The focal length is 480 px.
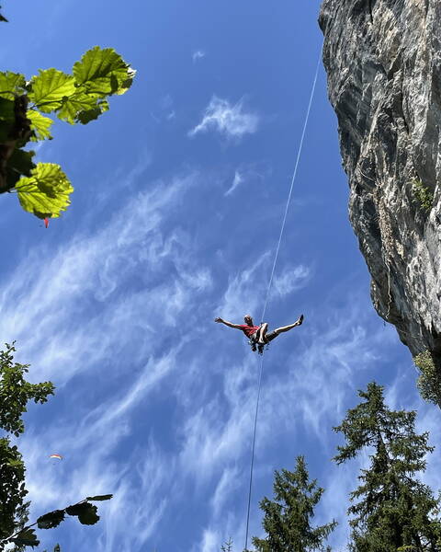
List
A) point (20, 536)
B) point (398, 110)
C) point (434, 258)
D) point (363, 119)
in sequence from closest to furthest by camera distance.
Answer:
point (20, 536), point (434, 258), point (398, 110), point (363, 119)

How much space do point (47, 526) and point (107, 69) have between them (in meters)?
1.58

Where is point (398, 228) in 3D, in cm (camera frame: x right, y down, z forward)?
(577, -154, 1560)

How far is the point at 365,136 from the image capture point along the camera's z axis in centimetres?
1806

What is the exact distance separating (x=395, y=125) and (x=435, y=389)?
8307 millimetres

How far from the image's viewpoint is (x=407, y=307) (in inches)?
666

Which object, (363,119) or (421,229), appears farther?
(363,119)

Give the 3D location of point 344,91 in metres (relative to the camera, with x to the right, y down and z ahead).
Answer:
(4.78, -7.12, 18.58)

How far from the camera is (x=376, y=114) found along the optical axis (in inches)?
642

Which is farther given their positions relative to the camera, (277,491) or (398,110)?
(277,491)

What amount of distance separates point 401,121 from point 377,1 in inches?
203

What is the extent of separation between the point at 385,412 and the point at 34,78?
2194 cm

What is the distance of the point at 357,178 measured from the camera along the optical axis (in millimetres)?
18609

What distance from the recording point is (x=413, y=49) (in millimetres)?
13562

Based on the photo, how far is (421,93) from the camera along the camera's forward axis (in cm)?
1292

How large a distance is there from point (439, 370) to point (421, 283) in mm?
2766

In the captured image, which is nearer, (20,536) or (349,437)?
(20,536)

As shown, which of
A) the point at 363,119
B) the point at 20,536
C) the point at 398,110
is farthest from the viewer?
the point at 363,119

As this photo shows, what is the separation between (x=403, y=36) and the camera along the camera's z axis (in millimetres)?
14570

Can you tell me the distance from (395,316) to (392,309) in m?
0.40

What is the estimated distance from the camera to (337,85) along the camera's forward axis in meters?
19.4

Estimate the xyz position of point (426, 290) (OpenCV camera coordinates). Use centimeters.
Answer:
(576, 40, 1342)

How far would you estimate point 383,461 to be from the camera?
64.1 feet
